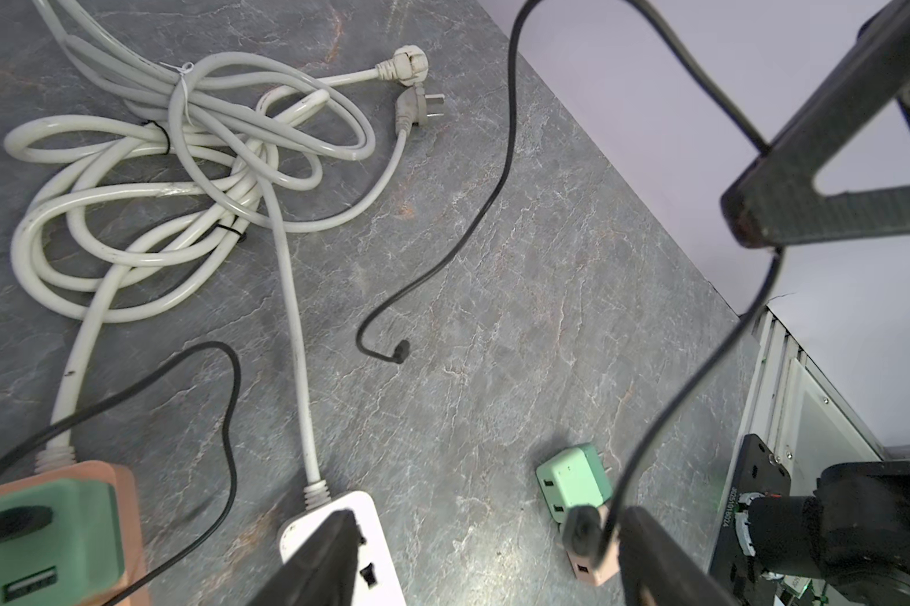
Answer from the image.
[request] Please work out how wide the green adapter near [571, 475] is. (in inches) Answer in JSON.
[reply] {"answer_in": 2.0}
